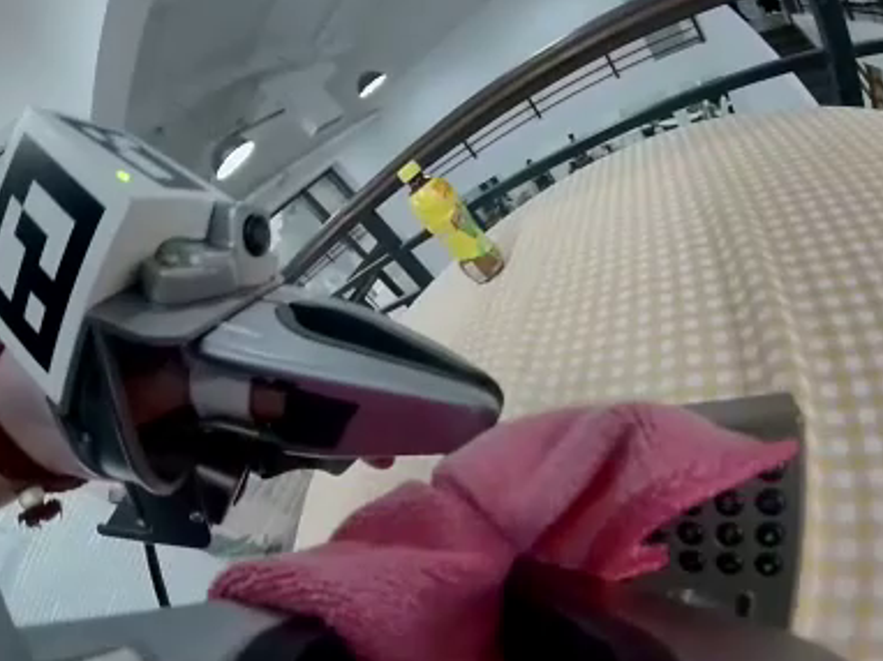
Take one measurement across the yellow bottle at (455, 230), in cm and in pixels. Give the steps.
Physical span ~ 21.7 cm
Endpoints: (405, 165), (491, 277)
Span in pixels = sqrt((491 - 405)**2 + (277 - 165)**2) = 141 px
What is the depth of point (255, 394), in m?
0.095
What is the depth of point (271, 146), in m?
3.891
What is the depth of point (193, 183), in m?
0.106
